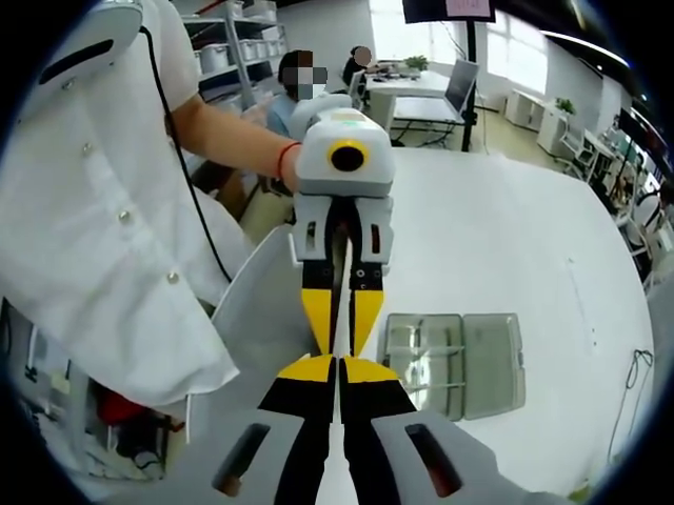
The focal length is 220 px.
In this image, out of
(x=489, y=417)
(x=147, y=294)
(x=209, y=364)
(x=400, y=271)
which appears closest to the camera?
(x=147, y=294)

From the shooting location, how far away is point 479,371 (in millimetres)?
247

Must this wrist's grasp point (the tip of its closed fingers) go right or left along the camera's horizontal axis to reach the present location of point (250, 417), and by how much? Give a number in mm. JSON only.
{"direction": "left", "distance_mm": 31}

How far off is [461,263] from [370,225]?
12.26 inches

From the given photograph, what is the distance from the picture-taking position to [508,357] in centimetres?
24.7

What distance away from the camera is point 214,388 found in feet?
0.614

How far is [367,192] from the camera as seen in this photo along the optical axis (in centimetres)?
17.4

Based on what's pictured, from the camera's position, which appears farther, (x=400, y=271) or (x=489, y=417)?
(x=400, y=271)

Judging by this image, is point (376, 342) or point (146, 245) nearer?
point (146, 245)

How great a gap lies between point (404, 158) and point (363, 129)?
1.987ft

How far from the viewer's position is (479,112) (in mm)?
3081

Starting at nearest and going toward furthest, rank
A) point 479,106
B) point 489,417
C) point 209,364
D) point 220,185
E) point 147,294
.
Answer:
point 147,294, point 209,364, point 489,417, point 220,185, point 479,106

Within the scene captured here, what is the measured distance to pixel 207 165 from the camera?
1.274 metres

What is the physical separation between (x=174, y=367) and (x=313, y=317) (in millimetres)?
166

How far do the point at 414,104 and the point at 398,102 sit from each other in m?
0.077

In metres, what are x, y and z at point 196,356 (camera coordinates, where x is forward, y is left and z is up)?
(0.178, 0.144, -0.100)

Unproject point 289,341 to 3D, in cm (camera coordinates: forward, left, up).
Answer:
(30.5, 7.1, -12.3)

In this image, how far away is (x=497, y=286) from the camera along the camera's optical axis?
0.346 metres

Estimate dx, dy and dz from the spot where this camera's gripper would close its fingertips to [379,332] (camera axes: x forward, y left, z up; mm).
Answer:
(213, -63, -59)

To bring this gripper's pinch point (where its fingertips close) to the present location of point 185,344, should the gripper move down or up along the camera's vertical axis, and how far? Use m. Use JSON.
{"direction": "down", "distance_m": 0.025}

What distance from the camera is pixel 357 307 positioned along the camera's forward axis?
0.497 feet

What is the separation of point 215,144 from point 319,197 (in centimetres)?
20.9

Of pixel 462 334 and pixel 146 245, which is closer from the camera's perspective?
pixel 146 245

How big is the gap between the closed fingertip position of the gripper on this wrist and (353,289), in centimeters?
5.0

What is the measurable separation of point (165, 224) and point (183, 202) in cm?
3.9

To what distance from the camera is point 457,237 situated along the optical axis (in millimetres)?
431

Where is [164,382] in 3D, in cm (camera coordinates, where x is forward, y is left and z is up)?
(15.0, 17.9, -12.9)
